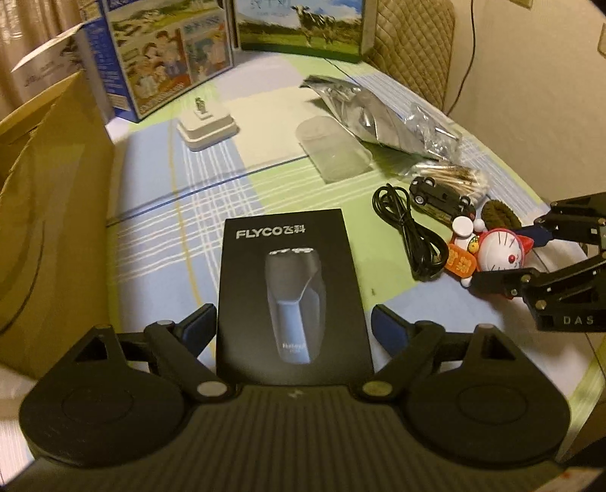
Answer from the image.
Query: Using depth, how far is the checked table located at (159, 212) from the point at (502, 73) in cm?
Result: Approximately 91.5 cm.
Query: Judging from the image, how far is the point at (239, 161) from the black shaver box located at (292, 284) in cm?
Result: Approximately 19.0 cm.
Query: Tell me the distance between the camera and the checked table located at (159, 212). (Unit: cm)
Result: Approximately 25.2 cm.
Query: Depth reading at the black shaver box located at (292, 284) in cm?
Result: Approximately 14.4 cm.
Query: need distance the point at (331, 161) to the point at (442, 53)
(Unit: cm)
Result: Approximately 76.1 cm.
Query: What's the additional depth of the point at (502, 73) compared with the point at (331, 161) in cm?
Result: Approximately 26.0 cm.
